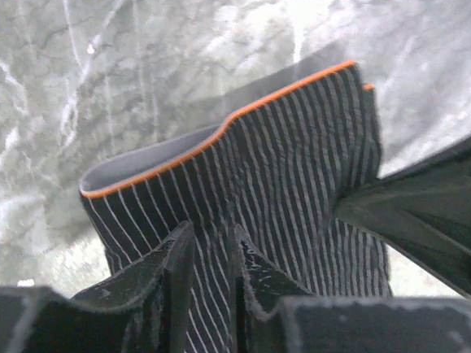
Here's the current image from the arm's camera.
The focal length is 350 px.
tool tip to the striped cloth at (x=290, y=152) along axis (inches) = 1.9
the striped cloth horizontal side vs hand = right
